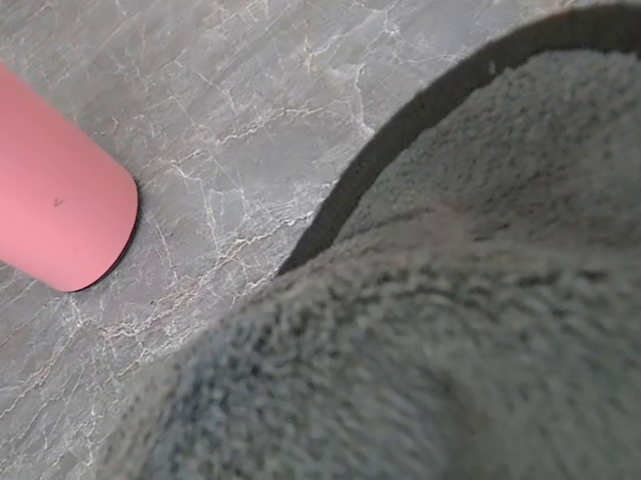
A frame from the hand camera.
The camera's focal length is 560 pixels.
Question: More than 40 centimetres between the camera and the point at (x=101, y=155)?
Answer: No

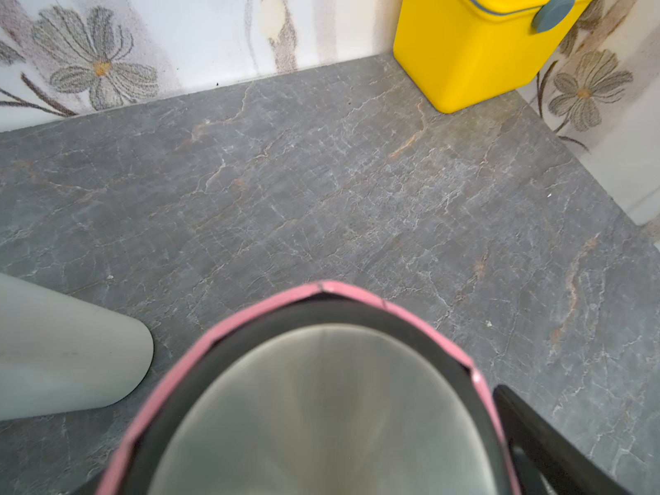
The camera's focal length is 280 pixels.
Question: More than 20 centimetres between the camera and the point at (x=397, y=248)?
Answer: Yes

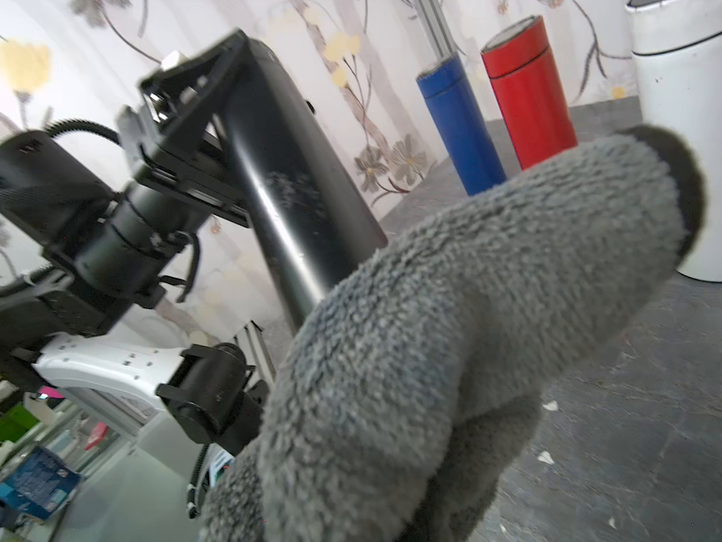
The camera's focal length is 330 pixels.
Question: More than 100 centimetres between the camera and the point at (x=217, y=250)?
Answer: No

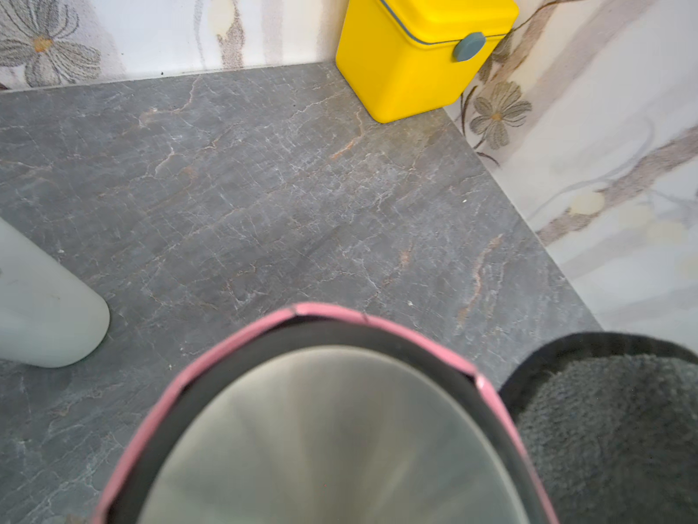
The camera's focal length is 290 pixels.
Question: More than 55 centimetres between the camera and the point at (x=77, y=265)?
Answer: No

